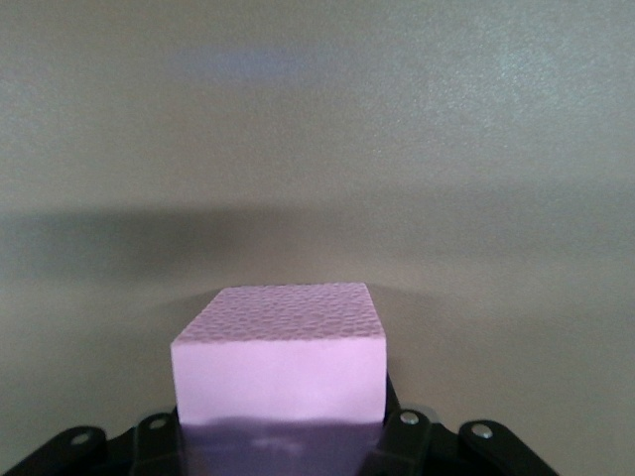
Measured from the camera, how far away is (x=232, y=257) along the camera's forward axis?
15.6 centimetres

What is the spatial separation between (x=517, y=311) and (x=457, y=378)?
39mm

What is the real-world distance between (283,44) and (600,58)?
118 millimetres

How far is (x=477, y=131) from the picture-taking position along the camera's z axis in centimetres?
14.7

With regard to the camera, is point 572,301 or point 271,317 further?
point 572,301

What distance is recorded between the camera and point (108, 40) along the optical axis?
0.461 ft

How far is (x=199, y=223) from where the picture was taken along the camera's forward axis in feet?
0.502

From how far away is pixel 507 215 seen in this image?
15.4 cm

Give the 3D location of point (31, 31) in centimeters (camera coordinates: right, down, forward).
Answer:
(-10.6, -7.7, 14.0)

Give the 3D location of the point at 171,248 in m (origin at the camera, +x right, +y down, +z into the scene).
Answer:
(-0.060, 0.004, 0.155)

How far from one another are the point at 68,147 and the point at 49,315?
0.072 m

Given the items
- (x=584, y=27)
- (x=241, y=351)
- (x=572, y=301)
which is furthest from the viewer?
(x=572, y=301)

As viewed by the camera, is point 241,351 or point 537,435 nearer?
point 241,351

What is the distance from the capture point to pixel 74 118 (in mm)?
146

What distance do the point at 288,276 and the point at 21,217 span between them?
0.362 ft

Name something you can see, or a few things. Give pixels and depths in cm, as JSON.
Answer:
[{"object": "block", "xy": [279, 368], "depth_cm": 10.4}]

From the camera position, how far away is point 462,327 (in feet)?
0.536

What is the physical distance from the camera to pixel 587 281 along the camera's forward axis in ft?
0.521
